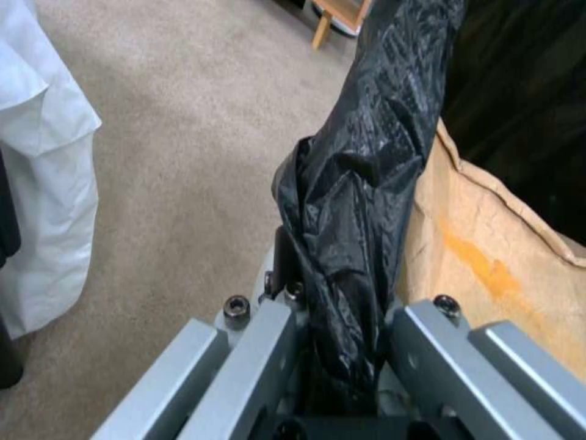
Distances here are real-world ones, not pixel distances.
Point column 139, row 366 and point column 337, row 332 are 45.3 cm apart.
Relative to the camera, point column 237, row 148 sits at a depth of 79.6 cm.
Point column 157, row 399 and point column 278, row 33 are 139.3 cm apart.
Point column 88, row 332 has a depth from the camera of 43.8 cm.
When point column 157, row 399 and point column 139, row 366 are compared by distance to the camera, the closer is point column 157, row 399.
Point column 278, row 33 lies at roughly 130.4 cm from the camera.
